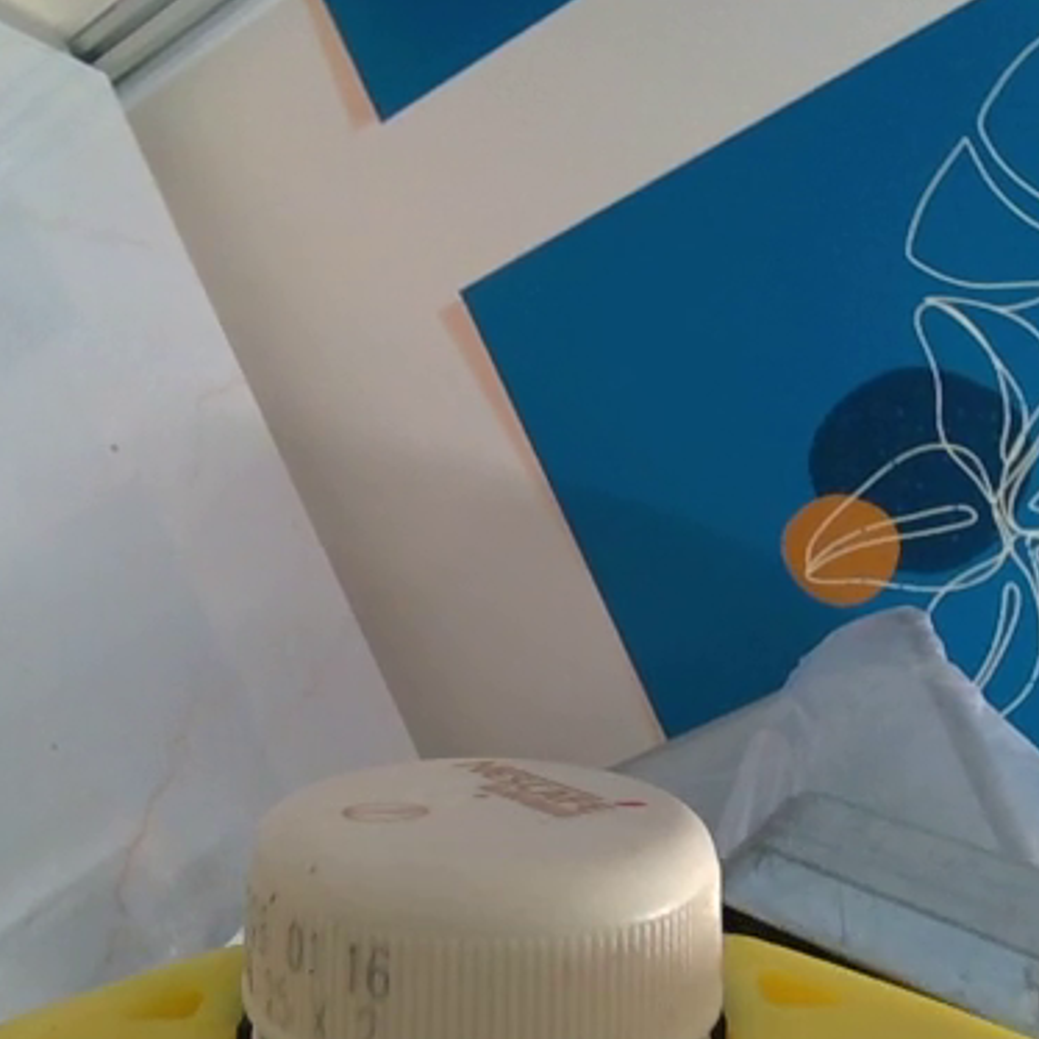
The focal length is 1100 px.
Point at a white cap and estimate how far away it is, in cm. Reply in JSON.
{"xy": [487, 932], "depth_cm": 6.1}
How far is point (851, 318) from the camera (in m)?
0.58
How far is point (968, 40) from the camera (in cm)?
54.4
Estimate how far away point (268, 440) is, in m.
0.63
